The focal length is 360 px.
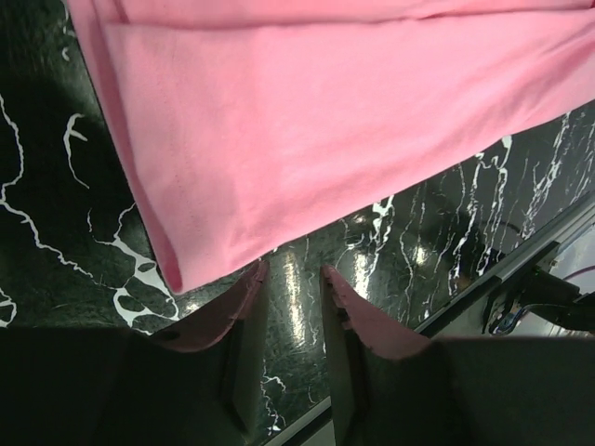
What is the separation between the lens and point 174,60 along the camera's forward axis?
0.127 m

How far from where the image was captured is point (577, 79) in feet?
1.116

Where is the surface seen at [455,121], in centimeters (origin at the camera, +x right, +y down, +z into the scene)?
(10.9, -7.4, 25.2)

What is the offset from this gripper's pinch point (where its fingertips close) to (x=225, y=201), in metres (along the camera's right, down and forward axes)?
(-0.033, -0.031, 0.022)

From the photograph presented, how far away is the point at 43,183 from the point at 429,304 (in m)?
0.351

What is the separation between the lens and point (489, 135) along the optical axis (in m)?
0.273

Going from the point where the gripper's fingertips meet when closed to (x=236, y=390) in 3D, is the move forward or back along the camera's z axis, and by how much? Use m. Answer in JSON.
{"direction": "back", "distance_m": 0.078}

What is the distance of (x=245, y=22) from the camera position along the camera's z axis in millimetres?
143

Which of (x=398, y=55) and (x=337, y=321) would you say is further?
(x=398, y=55)

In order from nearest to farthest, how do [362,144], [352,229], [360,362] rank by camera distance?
1. [360,362]
2. [362,144]
3. [352,229]

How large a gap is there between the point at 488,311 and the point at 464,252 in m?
0.162

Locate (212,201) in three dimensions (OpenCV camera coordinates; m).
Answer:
(-0.040, -0.012, 0.167)

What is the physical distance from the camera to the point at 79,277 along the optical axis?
0.150 metres

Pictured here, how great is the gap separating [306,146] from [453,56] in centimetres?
12.4

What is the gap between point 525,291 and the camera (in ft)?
1.688

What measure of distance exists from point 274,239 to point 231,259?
1.02 inches

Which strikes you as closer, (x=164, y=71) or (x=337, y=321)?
(x=337, y=321)

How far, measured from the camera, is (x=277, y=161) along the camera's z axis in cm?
18.1

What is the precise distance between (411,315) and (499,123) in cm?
19.3

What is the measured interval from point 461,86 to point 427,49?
52 mm

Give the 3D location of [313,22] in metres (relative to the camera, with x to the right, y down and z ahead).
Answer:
(0.007, -0.092, 0.163)

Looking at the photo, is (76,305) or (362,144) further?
(362,144)

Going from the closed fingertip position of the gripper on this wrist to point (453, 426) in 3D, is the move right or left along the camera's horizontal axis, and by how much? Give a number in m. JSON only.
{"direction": "right", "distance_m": 0.016}

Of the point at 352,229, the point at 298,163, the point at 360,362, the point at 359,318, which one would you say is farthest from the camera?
the point at 352,229

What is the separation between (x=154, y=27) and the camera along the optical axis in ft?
0.396

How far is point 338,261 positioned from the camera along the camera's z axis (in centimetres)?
25.3

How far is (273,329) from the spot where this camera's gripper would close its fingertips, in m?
0.104
